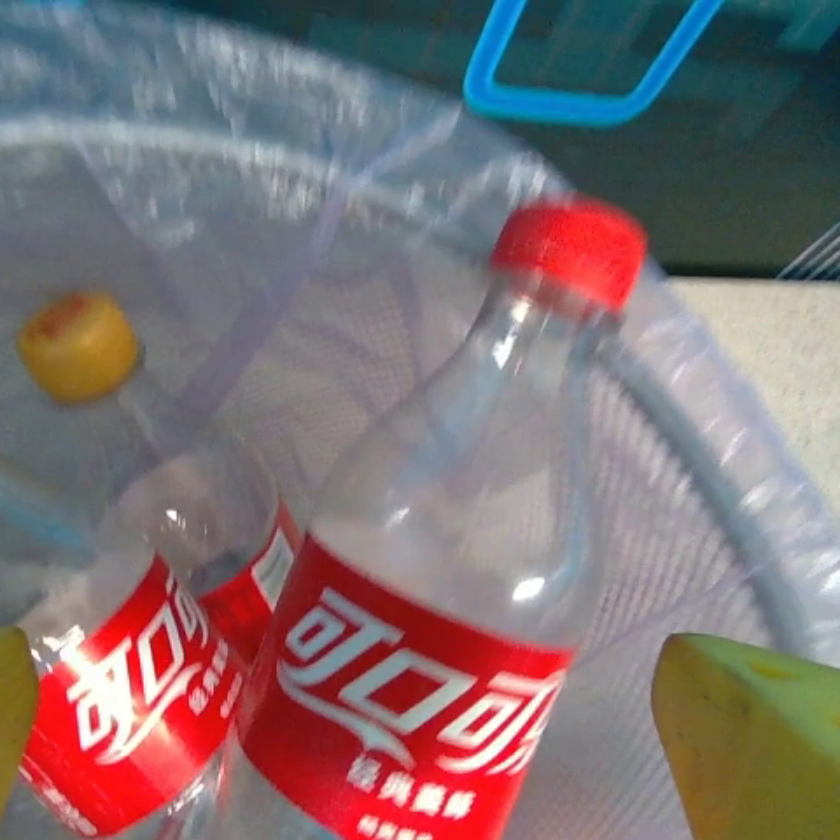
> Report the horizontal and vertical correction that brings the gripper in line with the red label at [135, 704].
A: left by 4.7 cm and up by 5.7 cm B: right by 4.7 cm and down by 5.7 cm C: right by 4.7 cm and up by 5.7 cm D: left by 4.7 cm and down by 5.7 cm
D: left by 4.7 cm and down by 5.7 cm
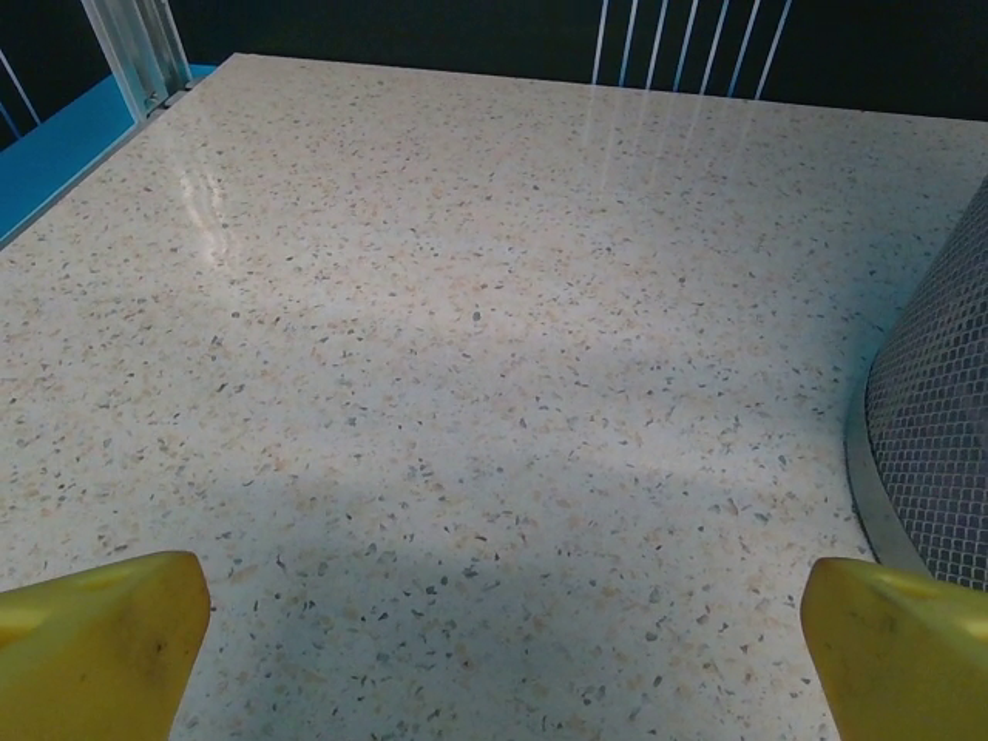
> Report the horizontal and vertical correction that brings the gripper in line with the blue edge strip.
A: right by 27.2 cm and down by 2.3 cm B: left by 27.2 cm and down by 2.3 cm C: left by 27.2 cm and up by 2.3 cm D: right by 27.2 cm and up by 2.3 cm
C: left by 27.2 cm and up by 2.3 cm
